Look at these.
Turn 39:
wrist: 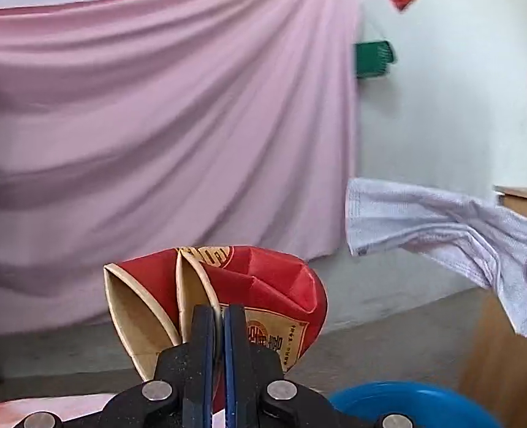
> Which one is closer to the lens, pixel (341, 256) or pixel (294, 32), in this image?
pixel (294, 32)
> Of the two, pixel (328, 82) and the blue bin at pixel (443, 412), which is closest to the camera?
blue bin at pixel (443, 412)
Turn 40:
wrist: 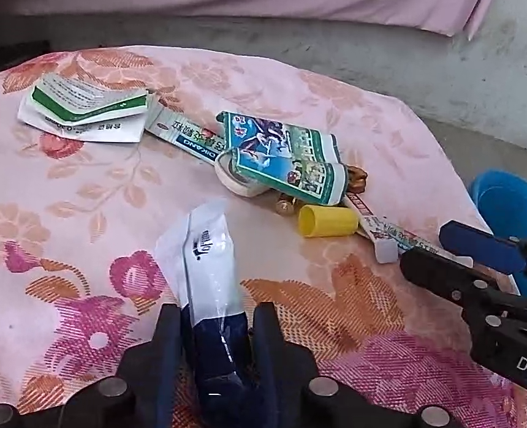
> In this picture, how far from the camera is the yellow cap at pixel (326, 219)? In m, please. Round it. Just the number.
0.18
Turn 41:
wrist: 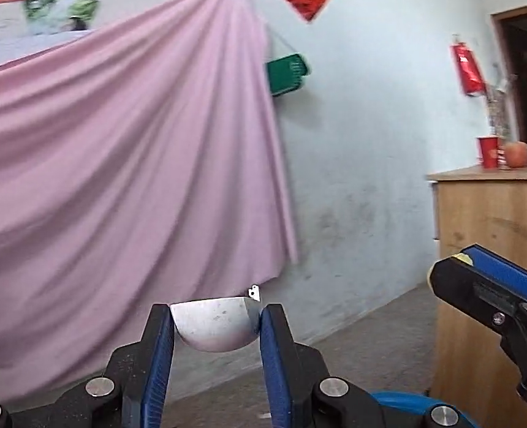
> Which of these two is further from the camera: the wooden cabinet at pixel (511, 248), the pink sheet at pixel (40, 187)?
pink sheet
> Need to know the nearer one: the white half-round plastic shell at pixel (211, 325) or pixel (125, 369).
pixel (125, 369)
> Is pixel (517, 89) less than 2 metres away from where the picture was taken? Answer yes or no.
No
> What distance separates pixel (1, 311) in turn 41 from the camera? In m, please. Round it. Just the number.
0.80
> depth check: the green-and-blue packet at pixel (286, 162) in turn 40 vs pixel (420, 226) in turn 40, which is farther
pixel (420, 226) in turn 40
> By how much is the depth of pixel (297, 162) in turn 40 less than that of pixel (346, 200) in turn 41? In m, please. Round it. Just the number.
1.43
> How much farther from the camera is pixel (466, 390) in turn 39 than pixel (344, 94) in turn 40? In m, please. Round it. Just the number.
0.50
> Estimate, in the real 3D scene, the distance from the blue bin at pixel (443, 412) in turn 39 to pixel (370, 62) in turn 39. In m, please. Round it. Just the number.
1.11
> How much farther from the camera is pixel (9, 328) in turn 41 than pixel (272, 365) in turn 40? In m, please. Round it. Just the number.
0.72
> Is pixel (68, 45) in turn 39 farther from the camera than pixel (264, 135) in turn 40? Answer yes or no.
Yes
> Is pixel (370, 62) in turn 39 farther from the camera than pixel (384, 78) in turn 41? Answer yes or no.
No
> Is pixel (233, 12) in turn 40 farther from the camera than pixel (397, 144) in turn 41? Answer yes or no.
No
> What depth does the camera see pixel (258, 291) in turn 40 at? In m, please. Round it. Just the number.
0.14
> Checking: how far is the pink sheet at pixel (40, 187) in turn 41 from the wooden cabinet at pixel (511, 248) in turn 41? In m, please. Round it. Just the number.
1.14
